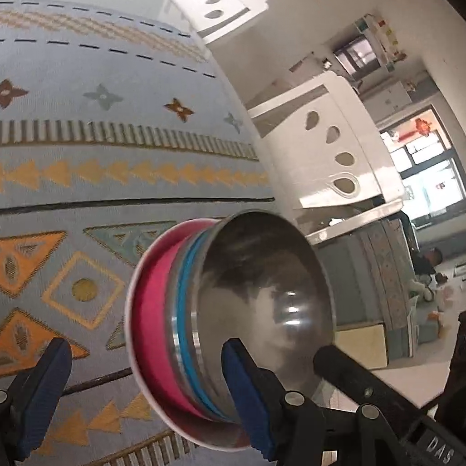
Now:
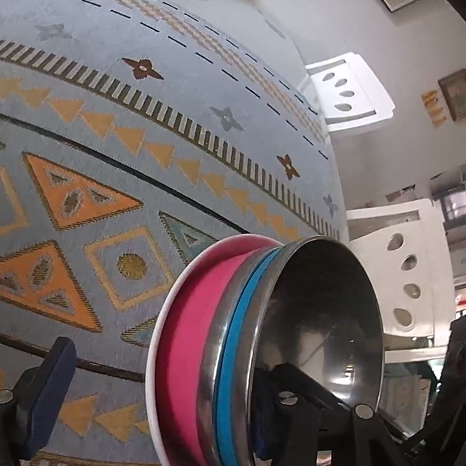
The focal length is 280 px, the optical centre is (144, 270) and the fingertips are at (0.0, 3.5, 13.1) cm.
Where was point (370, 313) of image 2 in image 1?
[306, 250]
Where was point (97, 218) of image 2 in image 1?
[37, 267]
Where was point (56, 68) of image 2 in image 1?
out of view
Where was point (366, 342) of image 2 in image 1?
[309, 276]
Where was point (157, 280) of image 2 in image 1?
[109, 288]
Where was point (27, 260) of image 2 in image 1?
[6, 335]
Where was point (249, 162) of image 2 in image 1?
[140, 129]
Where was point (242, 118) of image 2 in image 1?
[117, 87]
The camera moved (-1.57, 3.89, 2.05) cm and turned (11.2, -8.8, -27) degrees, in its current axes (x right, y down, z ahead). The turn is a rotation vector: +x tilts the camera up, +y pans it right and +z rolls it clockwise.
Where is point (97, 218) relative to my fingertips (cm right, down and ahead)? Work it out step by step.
In image 1: (37, 267)
Lens distortion: small
With the camera's turn undone = (37, 267) rotated by (-11.2, 8.8, 27) degrees = (82, 282)
Shift in y = 282 - 218 = 64 px
Pixels from centre = 282 - 270 = 12 px
Depth = (focal length · move down - pixels from centre · move ahead) / shift = (280 · 3.89 - 12 · 2.05) / 64 = (1089.2 - 24.6) / 64 = 1064.6 / 64 = 16.6 cm
Right of the camera = (x - centre x) · depth / focal length = (97 - 144) · 16.6 / 280 = -2.8 cm
Down from the camera = (y - centre y) · depth / focal length = (218 - 270) · 16.6 / 280 = -3.1 cm
From the fingertips = (right, down, depth) - fingertips = (-2.8, -3.1, 16.6) - (0.0, 3.5, 13.1) = (-2.8, -6.6, 3.5) cm
Between the fingers? no
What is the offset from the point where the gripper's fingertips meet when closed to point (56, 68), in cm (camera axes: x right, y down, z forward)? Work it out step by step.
In image 1: out of view, so can't triangulate
Estimated depth ≈ 17.5 cm
Right of the camera ≈ -7.2 cm
Down from the camera ≈ -16.4 cm
From the fingertips = (right, down, depth) - fingertips = (-7.2, -16.4, 17.5) - (0.0, 3.5, 13.1) = (-7.2, -19.9, 4.4) cm
Between the fingers? no
